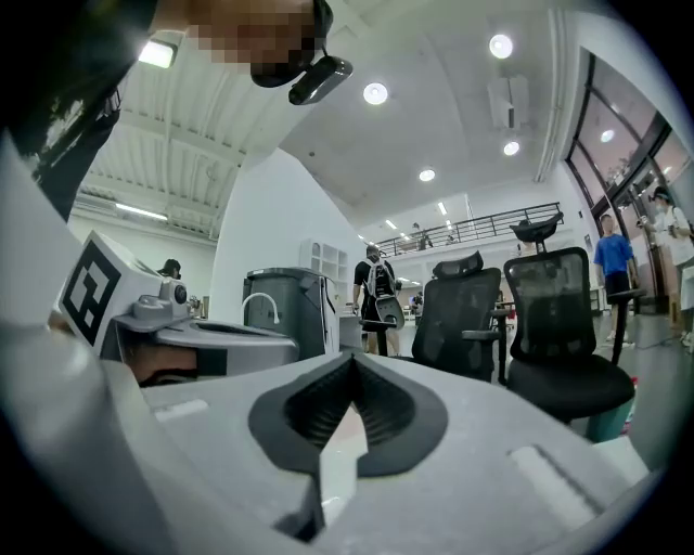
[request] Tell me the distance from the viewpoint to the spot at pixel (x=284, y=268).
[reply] ~109.3 cm
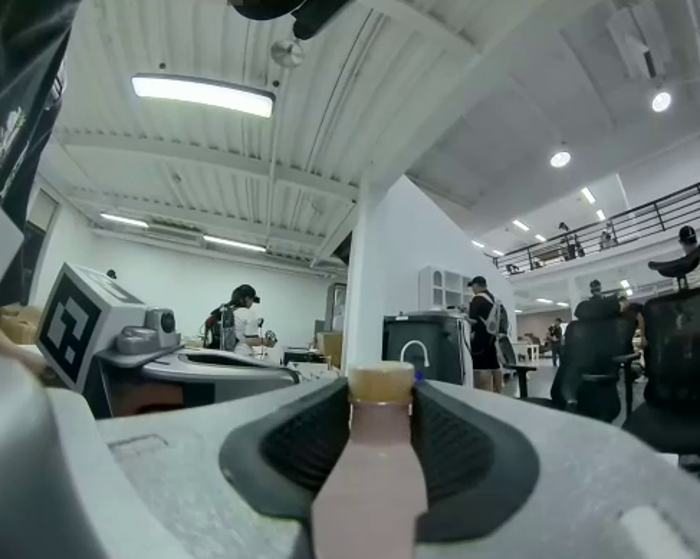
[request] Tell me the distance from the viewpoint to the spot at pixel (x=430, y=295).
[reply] ~297.4 cm
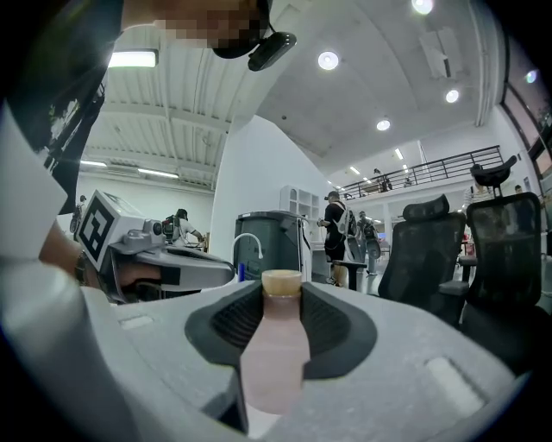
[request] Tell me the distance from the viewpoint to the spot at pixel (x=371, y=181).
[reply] ~557.8 cm
